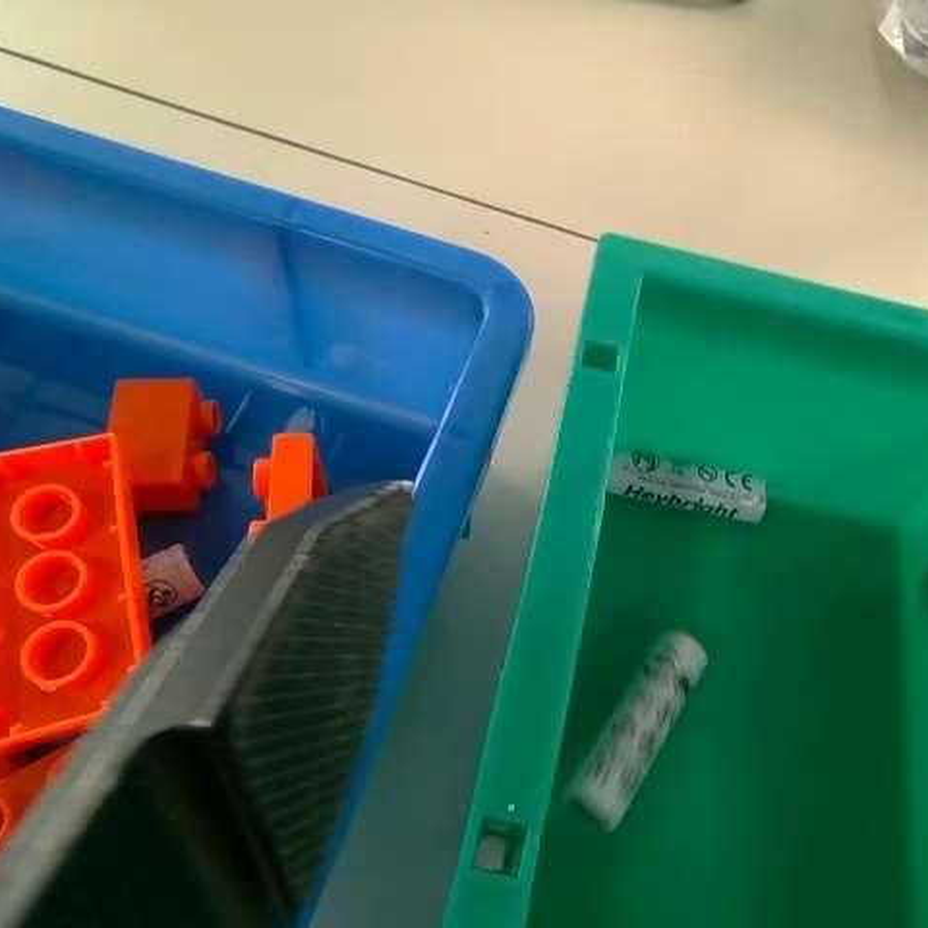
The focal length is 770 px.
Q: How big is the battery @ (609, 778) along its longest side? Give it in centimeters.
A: 5.1 centimetres
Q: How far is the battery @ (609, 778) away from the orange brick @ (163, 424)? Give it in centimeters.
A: 14.5 centimetres
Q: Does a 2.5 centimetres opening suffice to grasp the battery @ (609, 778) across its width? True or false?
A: True
